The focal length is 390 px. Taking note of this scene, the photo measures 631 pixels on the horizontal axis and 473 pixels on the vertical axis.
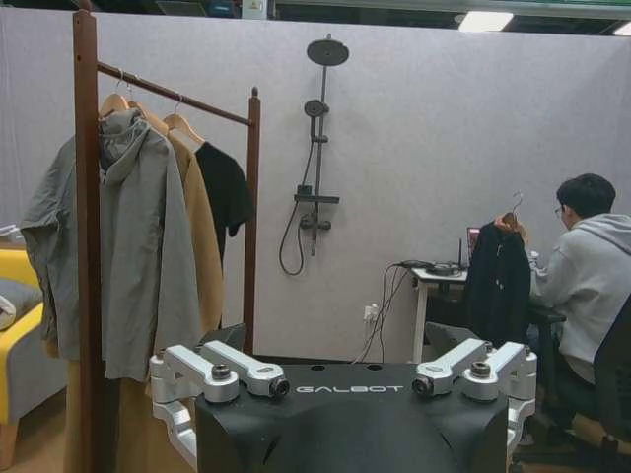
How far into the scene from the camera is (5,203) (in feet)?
8.046

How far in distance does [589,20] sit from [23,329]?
600.3cm

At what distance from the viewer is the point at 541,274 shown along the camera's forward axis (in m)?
1.568

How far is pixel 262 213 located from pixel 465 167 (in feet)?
4.339

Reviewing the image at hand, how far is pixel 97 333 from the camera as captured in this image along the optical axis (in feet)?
3.345

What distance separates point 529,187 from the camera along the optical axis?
97.03 inches

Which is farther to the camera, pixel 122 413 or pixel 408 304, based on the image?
pixel 408 304

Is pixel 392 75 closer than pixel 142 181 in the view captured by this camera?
No

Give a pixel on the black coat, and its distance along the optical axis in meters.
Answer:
(495, 281), 1.699 meters

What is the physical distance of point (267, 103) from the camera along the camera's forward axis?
2451mm

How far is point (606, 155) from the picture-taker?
2.429 m

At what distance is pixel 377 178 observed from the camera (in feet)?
8.158

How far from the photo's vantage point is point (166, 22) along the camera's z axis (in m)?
2.368

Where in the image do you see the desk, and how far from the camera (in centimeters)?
[422, 274], 210.3 centimeters

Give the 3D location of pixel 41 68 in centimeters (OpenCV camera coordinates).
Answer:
(-176.3, -112.0, 246.3)

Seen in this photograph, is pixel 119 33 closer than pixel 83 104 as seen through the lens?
No

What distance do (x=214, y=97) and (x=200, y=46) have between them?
322 mm

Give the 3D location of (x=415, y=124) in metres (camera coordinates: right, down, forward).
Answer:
(0.621, -0.748, 2.444)

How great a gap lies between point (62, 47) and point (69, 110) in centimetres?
39.1
